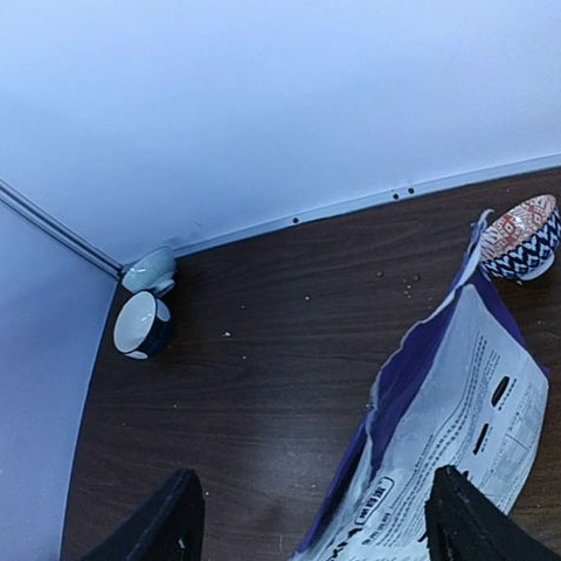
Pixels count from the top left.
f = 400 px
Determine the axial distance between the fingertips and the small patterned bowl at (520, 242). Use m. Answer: 0.264 metres
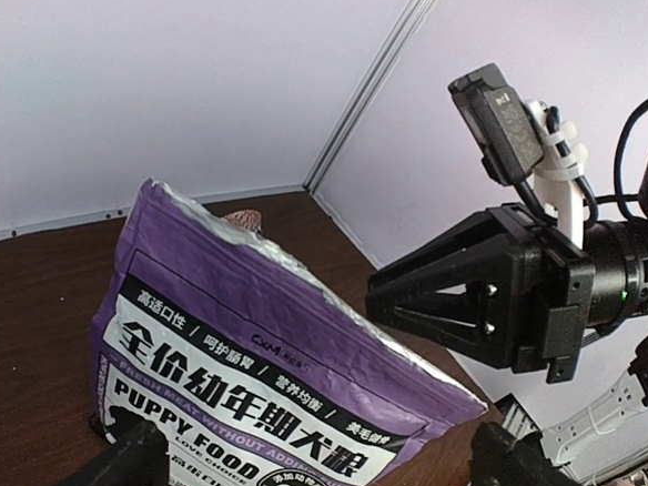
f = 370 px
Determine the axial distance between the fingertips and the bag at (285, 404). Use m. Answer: 0.108 metres
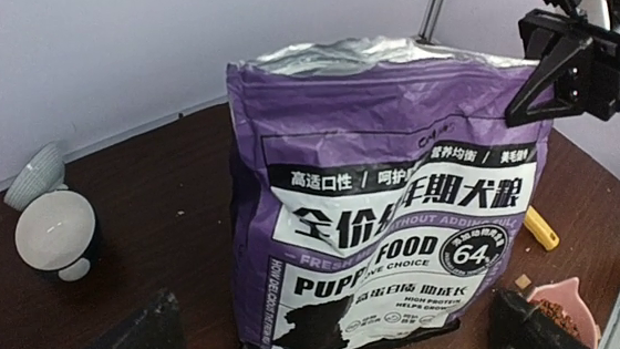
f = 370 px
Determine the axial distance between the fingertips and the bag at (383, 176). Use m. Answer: 0.120 metres
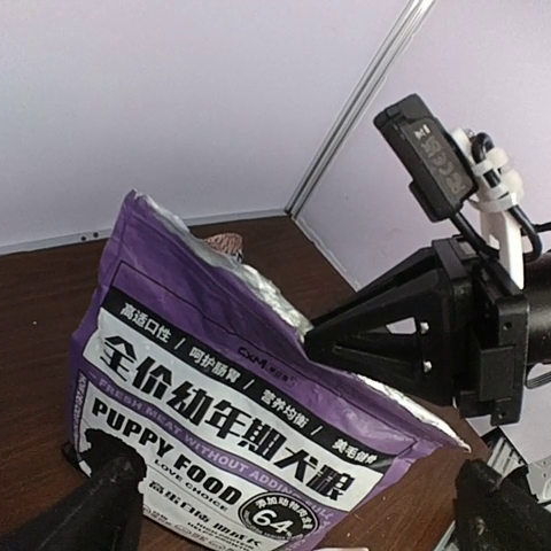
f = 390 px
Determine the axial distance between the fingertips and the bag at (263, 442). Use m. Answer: 0.116 metres
